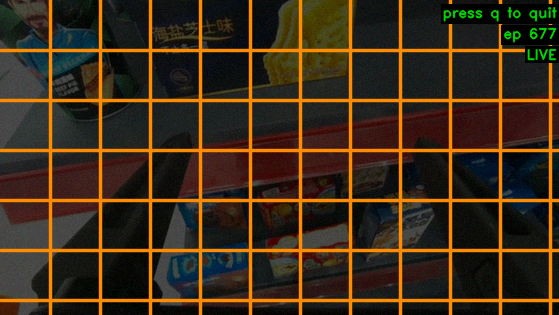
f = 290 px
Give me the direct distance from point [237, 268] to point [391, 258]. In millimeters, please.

252 mm.

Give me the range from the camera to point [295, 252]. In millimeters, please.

415 mm.

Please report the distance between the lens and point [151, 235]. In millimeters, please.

88 mm.

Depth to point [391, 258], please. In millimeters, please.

465 mm.

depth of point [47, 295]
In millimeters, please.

62 mm.

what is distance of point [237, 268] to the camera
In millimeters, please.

407 mm.

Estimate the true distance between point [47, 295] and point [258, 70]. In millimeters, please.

182 mm.

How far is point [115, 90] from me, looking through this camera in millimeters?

208 mm.

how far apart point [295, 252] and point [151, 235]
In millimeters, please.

350 mm.

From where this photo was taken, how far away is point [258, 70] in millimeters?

212 mm.

